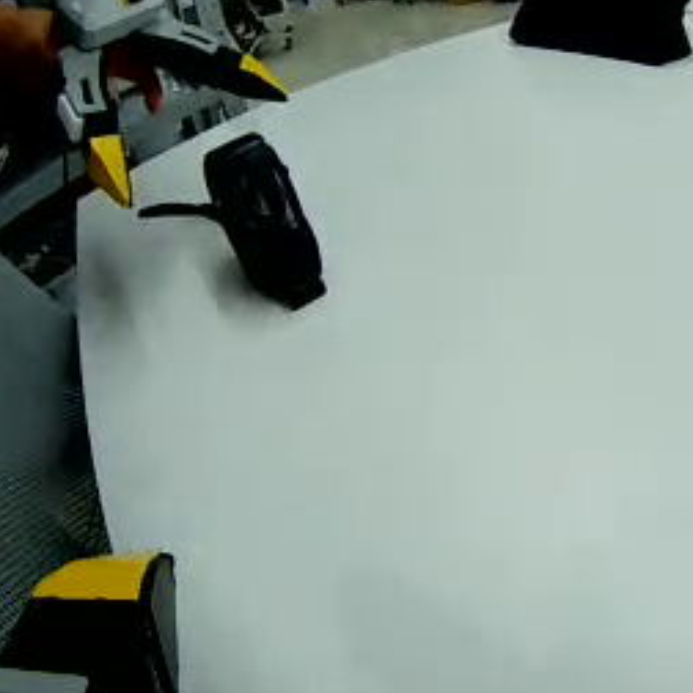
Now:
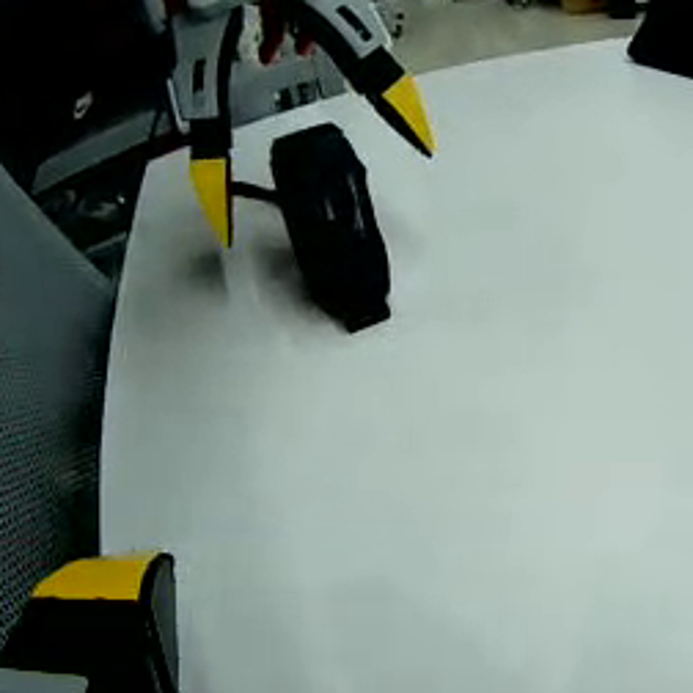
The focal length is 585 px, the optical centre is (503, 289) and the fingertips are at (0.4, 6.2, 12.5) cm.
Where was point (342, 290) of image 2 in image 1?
[280, 274]
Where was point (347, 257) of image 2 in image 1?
[283, 245]
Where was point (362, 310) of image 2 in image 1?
[301, 289]
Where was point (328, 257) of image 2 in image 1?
[265, 246]
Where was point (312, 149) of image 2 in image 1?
[238, 158]
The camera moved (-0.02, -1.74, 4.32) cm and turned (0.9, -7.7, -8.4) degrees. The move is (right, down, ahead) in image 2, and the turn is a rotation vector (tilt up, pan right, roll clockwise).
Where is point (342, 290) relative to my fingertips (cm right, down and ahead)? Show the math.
In image 1: (280, 274)
Lens distortion: too large to triangulate
Depth by eye ≈ 28.4 cm
Right of the camera ≈ -8.0 cm
Down from the camera ≈ 0.0 cm
From the fingertips = (right, down, depth) − fingertips = (-8.0, 0.0, 28.4) − (0.4, 6.2, 12.5) = (-8.4, -6.2, 15.9) cm
Would the fingertips close on that exact spot? no
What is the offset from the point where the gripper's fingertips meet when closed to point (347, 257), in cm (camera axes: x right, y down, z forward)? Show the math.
In image 1: (283, 245)
Lens distortion: too large to triangulate
Depth by eye ≈ 27.9 cm
Right of the camera ≈ -7.6 cm
Down from the camera ≈ -1.6 cm
From the fingertips = (right, down, depth) − fingertips = (-7.6, -1.6, 27.9) − (0.4, 6.2, 12.5) = (-8.0, -7.8, 15.4) cm
Would the fingertips close on that exact spot? no
